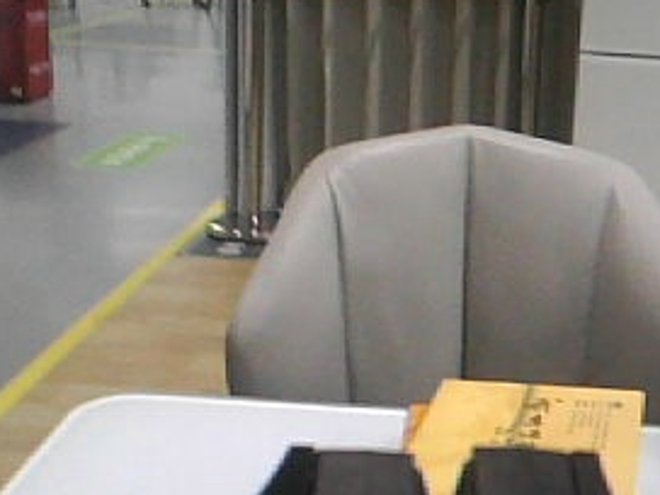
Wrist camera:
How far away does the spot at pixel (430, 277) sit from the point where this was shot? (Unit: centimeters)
approximately 121.7 centimeters
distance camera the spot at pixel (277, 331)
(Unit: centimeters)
approximately 113.5 centimeters
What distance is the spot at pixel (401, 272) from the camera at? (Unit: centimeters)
approximately 121.1 centimeters
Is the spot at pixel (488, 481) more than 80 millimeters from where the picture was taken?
yes
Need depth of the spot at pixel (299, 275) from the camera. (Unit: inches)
approximately 45.8 inches
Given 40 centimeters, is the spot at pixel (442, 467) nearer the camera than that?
no
